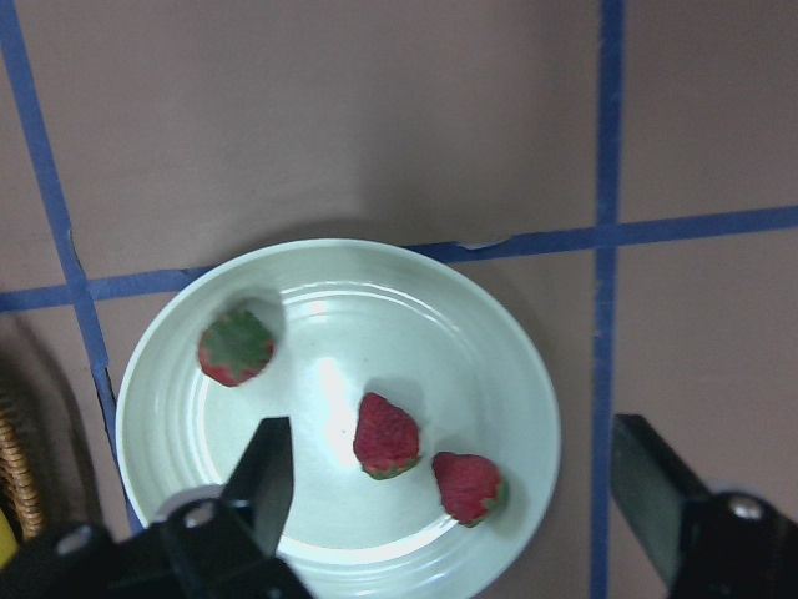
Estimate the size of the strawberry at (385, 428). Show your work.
True span: about 3.6 cm
Opposite edges: (385, 399), (385, 478)
Span in pixels = 478 - 399 = 79 px
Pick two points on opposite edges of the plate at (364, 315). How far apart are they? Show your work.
True span: about 20.0 cm
Opposite edges: (145, 330), (548, 502)
Span in pixels = sqrt((548 - 145)^2 + (502 - 330)^2) = 438 px
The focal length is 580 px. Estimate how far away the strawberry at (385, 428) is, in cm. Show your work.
Depth = focal length * true span / span in pixels = 580 * 3.6 / 79 = 26.4 cm
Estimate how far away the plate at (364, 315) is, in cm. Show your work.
Depth = focal length * true span / span in pixels = 580 * 20.0 / 438 = 26.5 cm
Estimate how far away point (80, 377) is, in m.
0.294
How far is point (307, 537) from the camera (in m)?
0.306
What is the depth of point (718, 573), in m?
0.080
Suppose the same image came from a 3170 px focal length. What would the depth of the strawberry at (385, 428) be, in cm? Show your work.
Depth = focal length * true span / span in pixels = 3170 * 3.6 / 79 = 144.5 cm
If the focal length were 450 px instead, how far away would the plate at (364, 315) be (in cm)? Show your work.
Depth = focal length * true span / span in pixels = 450 * 20.0 / 438 = 20.5 cm
